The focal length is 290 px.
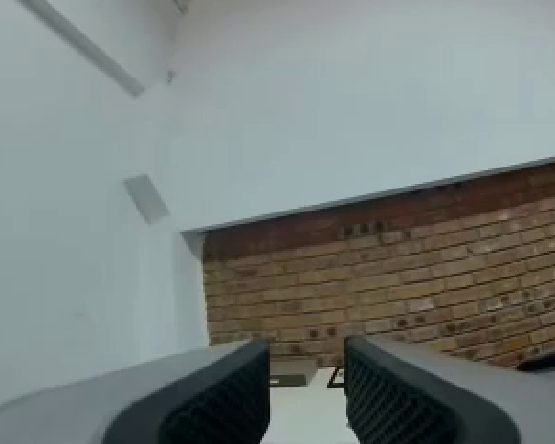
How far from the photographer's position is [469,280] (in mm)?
1014

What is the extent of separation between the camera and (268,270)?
1314 millimetres

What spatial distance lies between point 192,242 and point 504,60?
1.729 meters

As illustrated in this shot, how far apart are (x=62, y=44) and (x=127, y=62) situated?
347 mm

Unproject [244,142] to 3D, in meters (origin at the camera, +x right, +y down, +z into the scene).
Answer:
(-0.159, -0.368, 1.309)

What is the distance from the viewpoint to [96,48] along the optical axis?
106.0 cm

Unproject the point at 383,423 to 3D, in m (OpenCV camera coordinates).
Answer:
(0.034, 0.068, 0.083)

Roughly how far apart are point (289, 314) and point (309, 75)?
43.82 inches

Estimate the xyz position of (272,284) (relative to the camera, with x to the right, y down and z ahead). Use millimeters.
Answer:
(-23, 281, 1296)

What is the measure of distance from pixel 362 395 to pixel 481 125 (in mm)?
1263

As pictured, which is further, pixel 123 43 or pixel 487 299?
pixel 123 43

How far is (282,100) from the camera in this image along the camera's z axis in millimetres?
1289

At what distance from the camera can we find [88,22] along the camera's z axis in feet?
3.290

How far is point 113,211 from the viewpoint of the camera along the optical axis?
116.1 cm

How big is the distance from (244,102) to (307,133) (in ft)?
1.282

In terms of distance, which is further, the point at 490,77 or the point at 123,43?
the point at 123,43

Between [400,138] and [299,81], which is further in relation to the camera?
[299,81]

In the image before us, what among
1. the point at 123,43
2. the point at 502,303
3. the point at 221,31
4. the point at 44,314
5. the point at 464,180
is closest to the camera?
the point at 44,314

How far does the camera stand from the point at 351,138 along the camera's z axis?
114.1 centimetres

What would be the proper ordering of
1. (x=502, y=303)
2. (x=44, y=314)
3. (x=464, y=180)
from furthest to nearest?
(x=464, y=180) → (x=502, y=303) → (x=44, y=314)

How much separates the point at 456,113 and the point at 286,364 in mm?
1241

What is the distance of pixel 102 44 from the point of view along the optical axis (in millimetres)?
1084

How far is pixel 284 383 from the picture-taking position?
97.1cm
